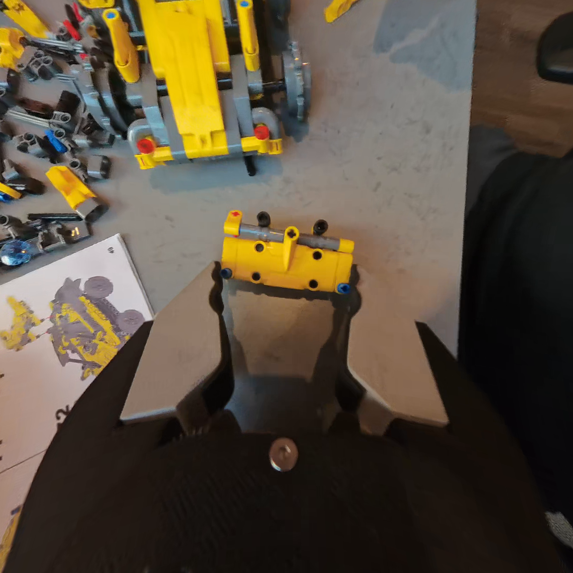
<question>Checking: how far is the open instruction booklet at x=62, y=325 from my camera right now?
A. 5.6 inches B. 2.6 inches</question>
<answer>A</answer>
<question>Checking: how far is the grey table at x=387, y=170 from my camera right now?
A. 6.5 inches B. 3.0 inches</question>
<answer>A</answer>
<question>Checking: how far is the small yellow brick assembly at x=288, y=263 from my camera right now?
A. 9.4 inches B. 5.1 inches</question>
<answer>B</answer>
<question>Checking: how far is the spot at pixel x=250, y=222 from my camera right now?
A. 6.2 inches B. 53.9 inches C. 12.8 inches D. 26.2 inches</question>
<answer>A</answer>
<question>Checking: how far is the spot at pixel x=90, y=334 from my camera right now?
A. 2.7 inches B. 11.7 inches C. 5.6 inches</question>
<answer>C</answer>
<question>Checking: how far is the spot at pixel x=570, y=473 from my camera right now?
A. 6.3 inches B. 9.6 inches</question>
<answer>A</answer>
